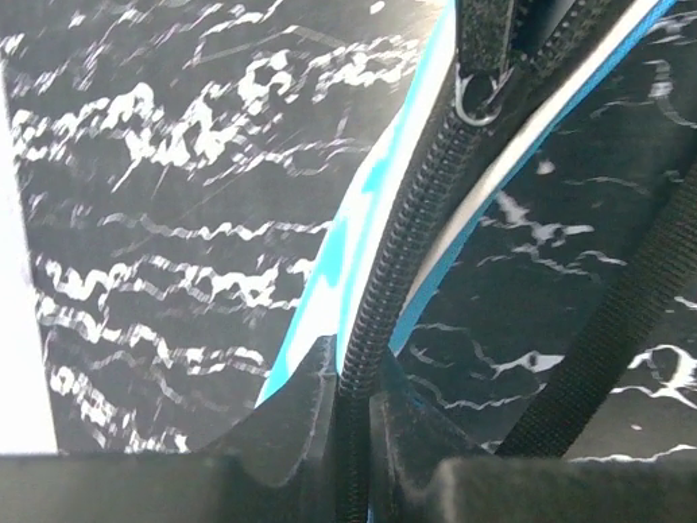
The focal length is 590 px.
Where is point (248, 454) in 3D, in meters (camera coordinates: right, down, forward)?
(-0.013, 0.025, 0.076)

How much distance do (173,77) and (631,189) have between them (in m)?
0.311

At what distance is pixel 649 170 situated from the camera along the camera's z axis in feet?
0.831

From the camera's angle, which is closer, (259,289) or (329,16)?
(329,16)

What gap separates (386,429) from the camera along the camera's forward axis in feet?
0.282

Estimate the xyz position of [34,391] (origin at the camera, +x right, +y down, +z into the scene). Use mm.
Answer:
(-323, 134, 601)

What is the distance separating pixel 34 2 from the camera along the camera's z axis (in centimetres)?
50.1

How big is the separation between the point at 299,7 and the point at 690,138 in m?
0.223

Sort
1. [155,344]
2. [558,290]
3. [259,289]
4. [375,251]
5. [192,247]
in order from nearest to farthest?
[375,251]
[558,290]
[259,289]
[192,247]
[155,344]

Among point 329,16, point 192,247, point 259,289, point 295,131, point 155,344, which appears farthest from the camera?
point 155,344

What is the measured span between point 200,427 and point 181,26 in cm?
30.0

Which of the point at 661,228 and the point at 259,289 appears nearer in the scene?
the point at 661,228

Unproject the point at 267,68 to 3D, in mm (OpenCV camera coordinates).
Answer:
(-50, -120, 367)

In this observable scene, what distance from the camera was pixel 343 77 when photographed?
13.23 inches

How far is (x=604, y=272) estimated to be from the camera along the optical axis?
10.64 inches

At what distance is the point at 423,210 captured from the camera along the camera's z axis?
0.309 feet

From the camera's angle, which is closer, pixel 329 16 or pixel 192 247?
pixel 329 16

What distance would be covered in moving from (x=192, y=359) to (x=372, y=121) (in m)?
0.243

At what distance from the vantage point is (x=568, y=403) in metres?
0.290

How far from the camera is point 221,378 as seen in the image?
441 millimetres

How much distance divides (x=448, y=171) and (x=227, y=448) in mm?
52

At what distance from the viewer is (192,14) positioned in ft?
1.299

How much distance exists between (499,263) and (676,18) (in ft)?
0.430
